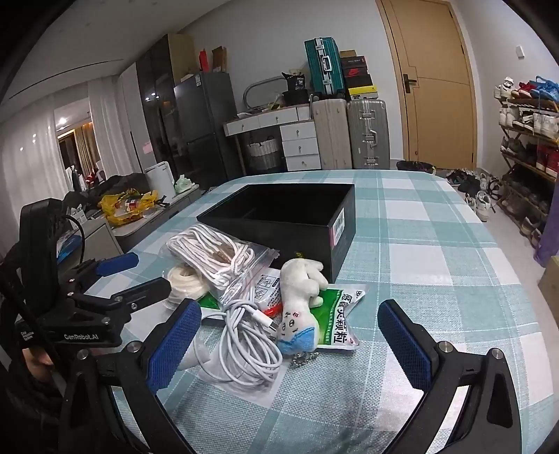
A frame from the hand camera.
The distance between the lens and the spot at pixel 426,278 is 7.9 inches.
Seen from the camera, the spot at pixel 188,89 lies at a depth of 69.4 inches.
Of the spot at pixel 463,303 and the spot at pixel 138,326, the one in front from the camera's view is the spot at pixel 463,303.
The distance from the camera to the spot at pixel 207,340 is 7.2 inches.
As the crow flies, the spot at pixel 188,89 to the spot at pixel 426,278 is 105.7 inches.
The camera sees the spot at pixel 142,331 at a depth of 7.6 inches.
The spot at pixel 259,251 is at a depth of 8.7 inches.
